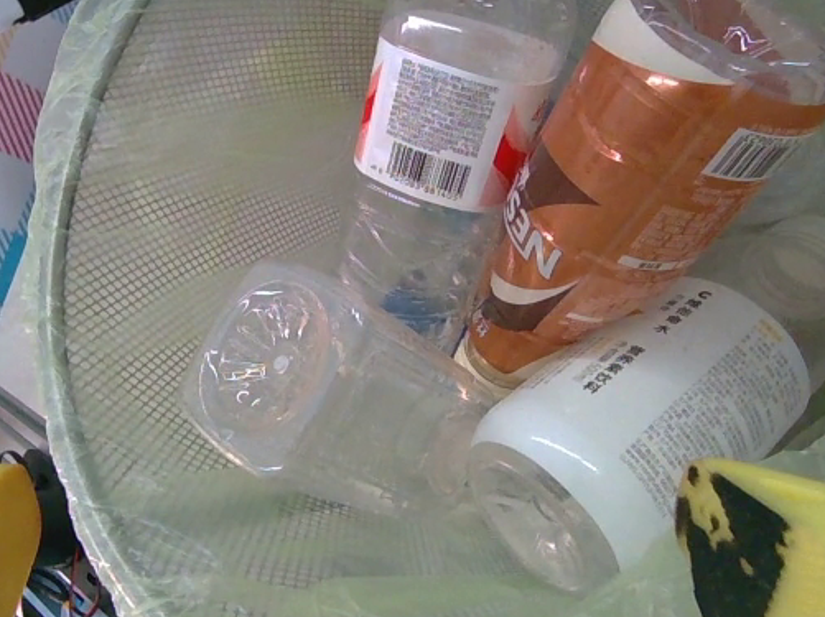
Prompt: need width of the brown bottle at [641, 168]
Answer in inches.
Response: 2.3 in

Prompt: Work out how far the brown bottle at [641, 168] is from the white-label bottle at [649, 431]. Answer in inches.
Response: 2.9 in

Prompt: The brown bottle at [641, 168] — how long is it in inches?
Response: 5.4 in

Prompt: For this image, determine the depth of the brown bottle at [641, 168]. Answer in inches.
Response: 6.6 in

